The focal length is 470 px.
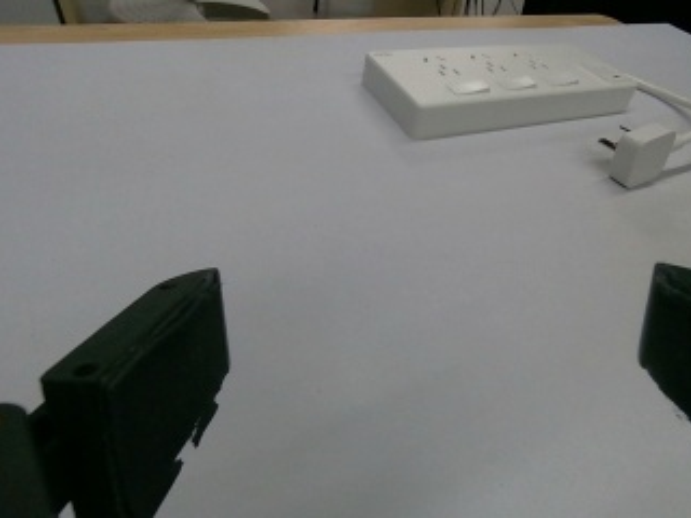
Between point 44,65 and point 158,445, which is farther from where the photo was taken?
point 44,65

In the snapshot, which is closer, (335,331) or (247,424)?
(247,424)

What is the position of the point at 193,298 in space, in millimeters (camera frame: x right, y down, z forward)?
(-25, 7, 80)

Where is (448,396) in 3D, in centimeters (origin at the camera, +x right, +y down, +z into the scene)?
(4.1, 5.4, 18.1)

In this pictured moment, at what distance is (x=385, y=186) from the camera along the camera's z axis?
10.92 inches

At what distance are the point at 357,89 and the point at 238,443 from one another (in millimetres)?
283

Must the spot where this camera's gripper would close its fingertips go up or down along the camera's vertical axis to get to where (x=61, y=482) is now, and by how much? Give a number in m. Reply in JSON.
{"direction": "down", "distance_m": 0.021}

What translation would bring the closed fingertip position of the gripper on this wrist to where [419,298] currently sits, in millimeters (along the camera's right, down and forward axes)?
(16, 11, 105)

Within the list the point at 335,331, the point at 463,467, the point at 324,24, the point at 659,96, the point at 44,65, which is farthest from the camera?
the point at 324,24

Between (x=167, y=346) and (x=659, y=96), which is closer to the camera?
(x=167, y=346)

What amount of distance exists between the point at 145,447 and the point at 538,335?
7.09 inches

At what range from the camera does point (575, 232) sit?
261 mm

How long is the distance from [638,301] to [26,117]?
36.0cm

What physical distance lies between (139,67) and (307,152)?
156 mm

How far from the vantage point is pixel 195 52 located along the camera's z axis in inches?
15.00

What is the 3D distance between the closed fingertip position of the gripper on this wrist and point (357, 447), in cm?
8.1

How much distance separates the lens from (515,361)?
0.639 ft

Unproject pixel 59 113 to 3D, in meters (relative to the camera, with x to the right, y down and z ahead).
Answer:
(-0.174, -0.089, 0.300)

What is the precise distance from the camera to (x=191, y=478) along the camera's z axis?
15.5cm

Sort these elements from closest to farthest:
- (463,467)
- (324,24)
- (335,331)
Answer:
(463,467) → (335,331) → (324,24)

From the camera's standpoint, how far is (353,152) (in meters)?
0.30

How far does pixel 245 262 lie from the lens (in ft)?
0.74

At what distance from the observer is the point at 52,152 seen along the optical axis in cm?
27.2

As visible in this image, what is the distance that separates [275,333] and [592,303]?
0.15 meters

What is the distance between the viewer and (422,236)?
0.25 meters

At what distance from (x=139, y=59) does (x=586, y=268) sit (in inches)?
13.54

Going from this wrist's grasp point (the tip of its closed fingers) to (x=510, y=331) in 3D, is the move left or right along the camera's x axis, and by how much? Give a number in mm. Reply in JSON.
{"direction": "right", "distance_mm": 56}
